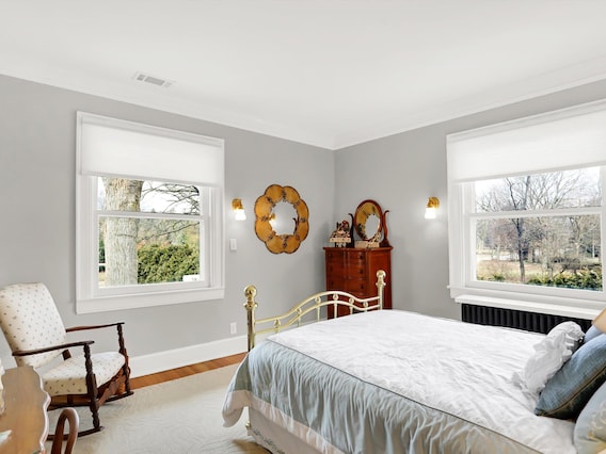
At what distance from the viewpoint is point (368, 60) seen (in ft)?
9.75

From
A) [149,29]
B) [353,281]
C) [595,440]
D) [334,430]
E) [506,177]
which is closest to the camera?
[595,440]

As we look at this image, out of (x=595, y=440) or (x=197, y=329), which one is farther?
(x=197, y=329)

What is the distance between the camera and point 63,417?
112cm

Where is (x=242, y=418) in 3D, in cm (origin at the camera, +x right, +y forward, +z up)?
(-44, 268, -139)

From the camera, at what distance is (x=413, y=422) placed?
4.78 ft

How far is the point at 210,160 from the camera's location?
3.97m

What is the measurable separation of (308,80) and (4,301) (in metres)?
2.92

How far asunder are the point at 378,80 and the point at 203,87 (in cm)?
161

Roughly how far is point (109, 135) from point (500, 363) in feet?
11.3

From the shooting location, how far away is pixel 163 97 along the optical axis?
3.60 meters

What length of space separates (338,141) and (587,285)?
317cm

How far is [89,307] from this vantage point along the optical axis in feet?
10.4

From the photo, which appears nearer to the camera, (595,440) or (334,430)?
(595,440)

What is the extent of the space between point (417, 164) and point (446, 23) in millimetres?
1940

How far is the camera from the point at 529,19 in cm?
246

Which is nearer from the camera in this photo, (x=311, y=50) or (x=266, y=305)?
(x=311, y=50)

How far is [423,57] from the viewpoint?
9.62 ft

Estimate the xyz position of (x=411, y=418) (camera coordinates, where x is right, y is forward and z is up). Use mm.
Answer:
(423, 1473, -750)

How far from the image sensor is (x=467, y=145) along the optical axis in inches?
152

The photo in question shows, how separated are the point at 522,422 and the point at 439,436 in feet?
0.94

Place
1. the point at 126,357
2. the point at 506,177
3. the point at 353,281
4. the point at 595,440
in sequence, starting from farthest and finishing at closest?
the point at 353,281
the point at 506,177
the point at 126,357
the point at 595,440

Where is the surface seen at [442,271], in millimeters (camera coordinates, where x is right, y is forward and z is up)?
(1495, 4063, -477)
